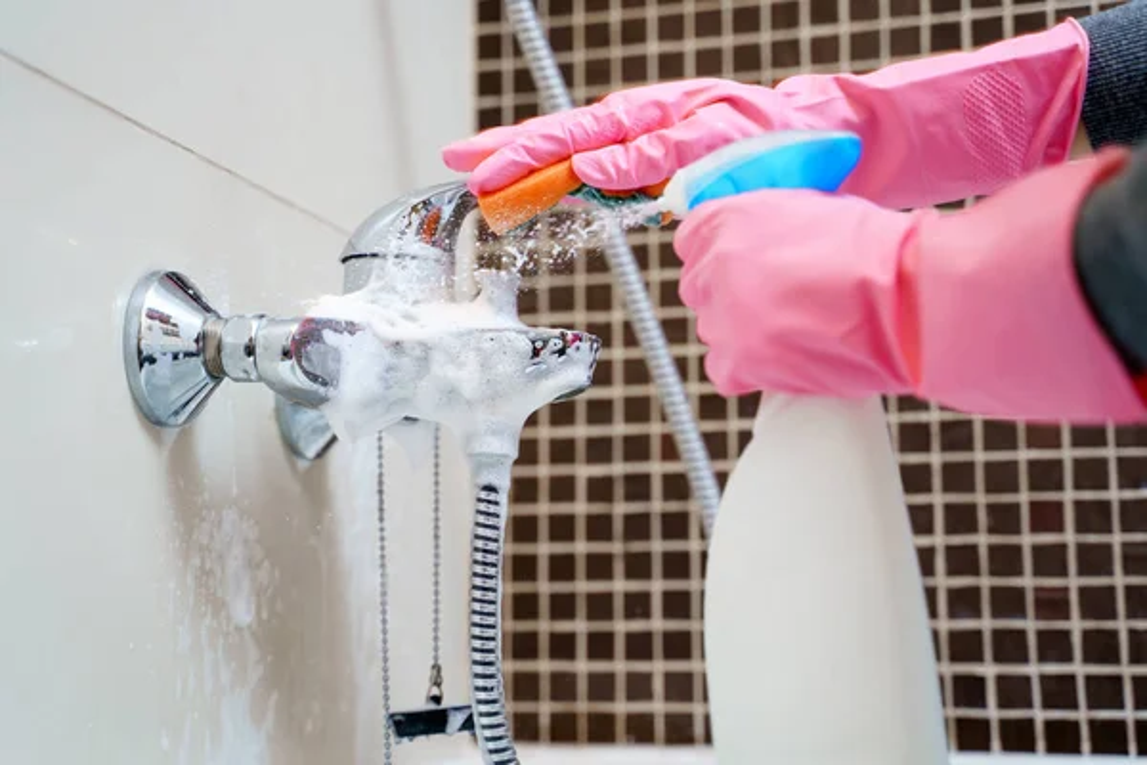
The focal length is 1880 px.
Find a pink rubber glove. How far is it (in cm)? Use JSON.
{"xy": [886, 108], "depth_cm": 82.6}
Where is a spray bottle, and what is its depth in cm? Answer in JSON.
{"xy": [796, 528], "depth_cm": 68.0}
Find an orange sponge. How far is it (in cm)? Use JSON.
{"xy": [543, 196], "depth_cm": 80.3}
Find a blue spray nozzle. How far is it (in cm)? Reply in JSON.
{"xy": [767, 167], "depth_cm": 68.7}
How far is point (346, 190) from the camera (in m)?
0.987
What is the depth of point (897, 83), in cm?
82.3
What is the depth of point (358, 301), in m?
0.795
